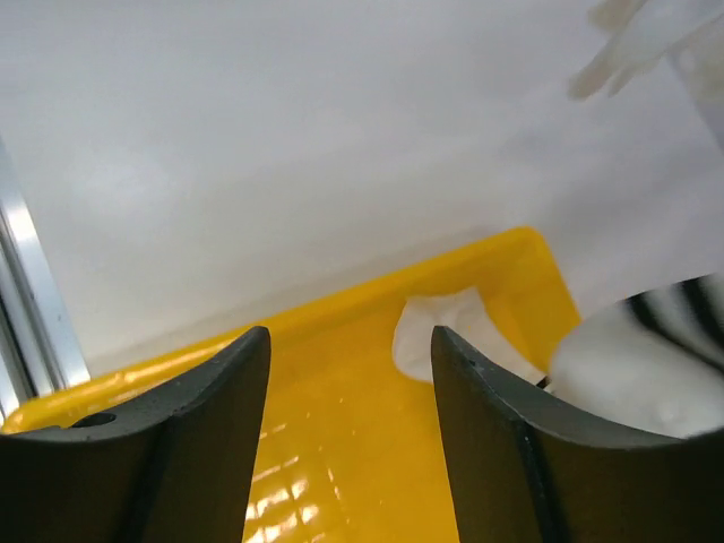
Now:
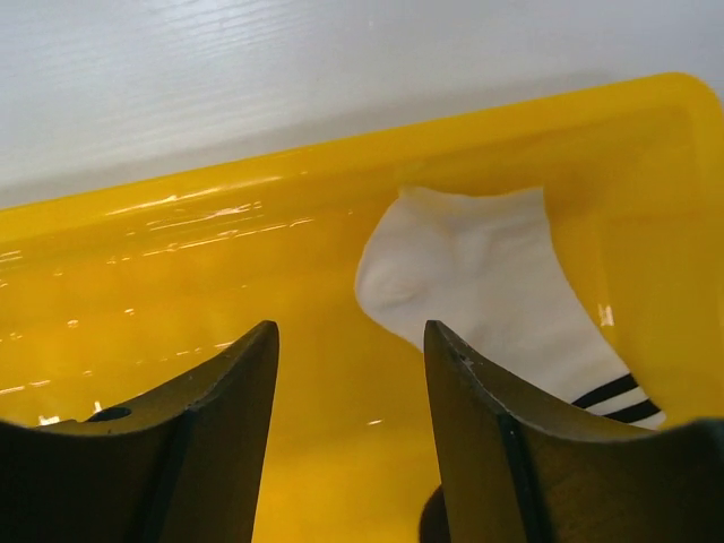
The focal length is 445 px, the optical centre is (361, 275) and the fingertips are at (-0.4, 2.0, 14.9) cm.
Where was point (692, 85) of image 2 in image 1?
[528, 231]
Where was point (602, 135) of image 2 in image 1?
[497, 256]
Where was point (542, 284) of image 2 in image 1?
[489, 336]
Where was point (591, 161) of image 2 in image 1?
[494, 269]
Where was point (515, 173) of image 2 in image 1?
[461, 280]
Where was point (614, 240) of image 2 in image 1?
[516, 306]
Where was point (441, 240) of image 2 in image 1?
[433, 321]
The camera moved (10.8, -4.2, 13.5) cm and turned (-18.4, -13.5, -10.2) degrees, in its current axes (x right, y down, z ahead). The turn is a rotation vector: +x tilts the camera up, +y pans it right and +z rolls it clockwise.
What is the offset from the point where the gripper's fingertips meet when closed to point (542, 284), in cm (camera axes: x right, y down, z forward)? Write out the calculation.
Same point in image 1: (489, 336)
Lens distortion: small
Corrected for the turn = (489, 336) rotated by (18.4, 13.5, 10.2) degrees = (612, 225)
Disparity in x = 612 - 542 = 70 px
Pixels from centre = 612 - 361 = 251 px
Depth = (focal length * move right - pixels from centre * move ahead) / disparity = (445 * 10.8 - 251 * 13.5) / 70 = (4806 - 3388.5) / 70 = 1417.5 / 70 = 20.2 cm
Right of the camera = (x - centre x) * depth / focal length = (542 - 361) * 20.2 / 445 = 8.2 cm
Down from the camera = (y - centre y) * depth / focal length = (284 - 275) * 20.2 / 445 = 0.4 cm
Offset = (right, down, depth) - fingertips = (8.2, 0.4, 20.2) - (-0.4, 2.0, 14.9) = (8.6, -1.6, 5.3) cm
If I closed now, would that point be between the fingertips? no
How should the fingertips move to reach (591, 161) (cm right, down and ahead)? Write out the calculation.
Same point in image 1: (494, 269)
Lens distortion: small
Corrected for the turn = (494, 269) rotated by (18.4, 13.5, 10.2) degrees = (643, 150)
Disparity in x = 643 - 591 = 52 px
Pixels from centre = 643 - 361 = 282 px
Depth = (focal length * move right - pixels from centre * move ahead) / disparity = (445 * 10.8 - 282 * 13.5) / 52 = (4806 - 3807) / 52 = 999 / 52 = 19.2 cm
Right of the camera = (x - centre x) * depth / focal length = (591 - 361) * 19.2 / 445 = 9.9 cm
Down from the camera = (y - centre y) * depth / focal length = (161 - 275) * 19.2 / 445 = -4.9 cm
Offset = (right, down, depth) - fingertips = (9.9, -4.9, 19.2) - (-0.4, 2.0, 14.9) = (10.3, -6.9, 4.3) cm
If I closed now, would that point be between the fingertips? no
